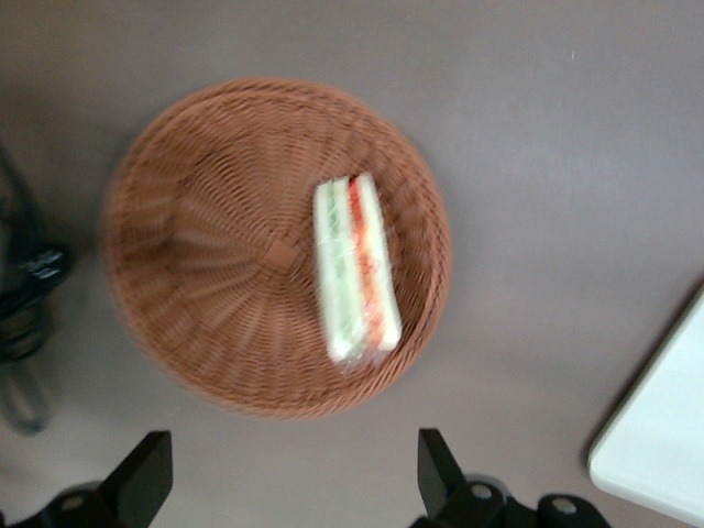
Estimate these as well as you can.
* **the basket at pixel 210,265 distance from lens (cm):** 39.5
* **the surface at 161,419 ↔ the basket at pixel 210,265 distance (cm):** 19.8
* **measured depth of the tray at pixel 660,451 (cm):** 44.7
